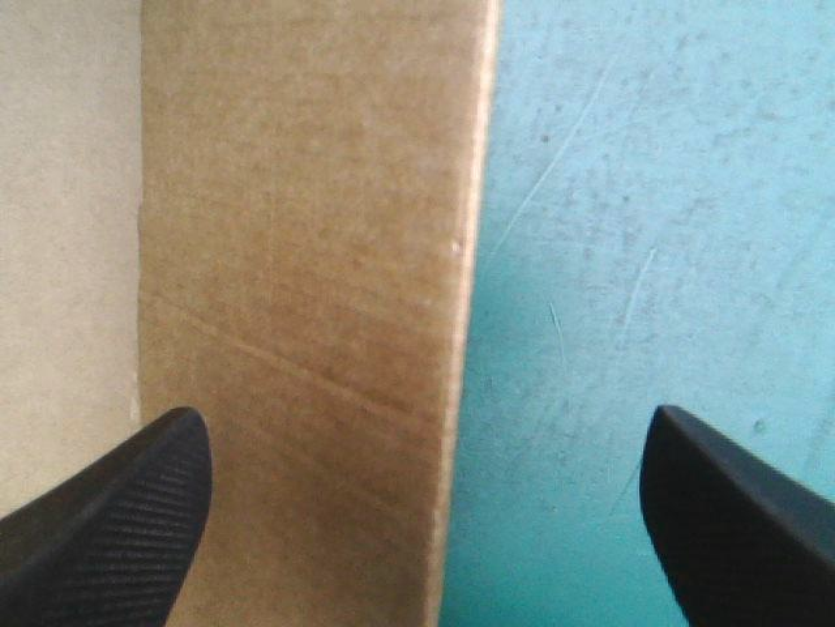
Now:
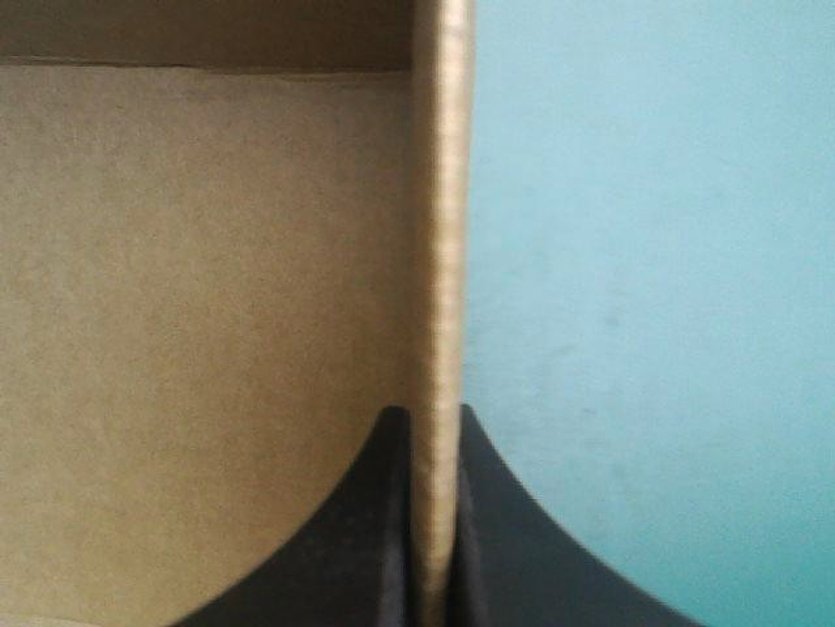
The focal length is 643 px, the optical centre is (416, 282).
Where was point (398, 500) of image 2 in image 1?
on the gripper
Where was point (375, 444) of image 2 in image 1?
on the gripper
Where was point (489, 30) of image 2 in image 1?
out of view
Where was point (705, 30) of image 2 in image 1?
out of view
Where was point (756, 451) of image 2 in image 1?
out of view
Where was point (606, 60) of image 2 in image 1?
out of view
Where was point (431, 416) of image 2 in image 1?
moved
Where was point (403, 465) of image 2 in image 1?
on the gripper
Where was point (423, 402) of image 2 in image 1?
moved
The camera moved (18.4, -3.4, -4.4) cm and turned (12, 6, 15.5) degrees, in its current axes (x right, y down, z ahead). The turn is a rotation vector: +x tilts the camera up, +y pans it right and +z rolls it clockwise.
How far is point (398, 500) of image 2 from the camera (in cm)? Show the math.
Match in image 1: it moves with the camera, so can't triangulate
Depth ≈ 8.6 cm
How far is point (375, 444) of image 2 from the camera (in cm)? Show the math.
Match in image 1: it moves with the camera, so can't triangulate
Depth ≈ 10.1 cm
